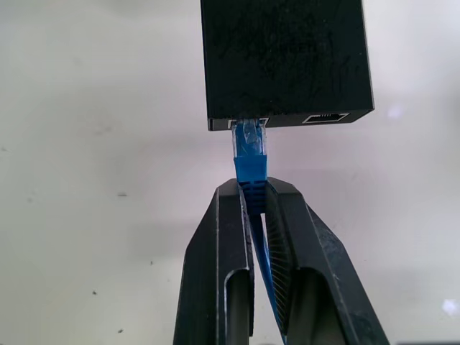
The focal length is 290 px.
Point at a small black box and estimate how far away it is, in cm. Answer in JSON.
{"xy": [286, 64], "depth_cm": 8.1}
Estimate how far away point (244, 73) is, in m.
0.081
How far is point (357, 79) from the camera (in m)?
0.082
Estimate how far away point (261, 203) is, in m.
0.093
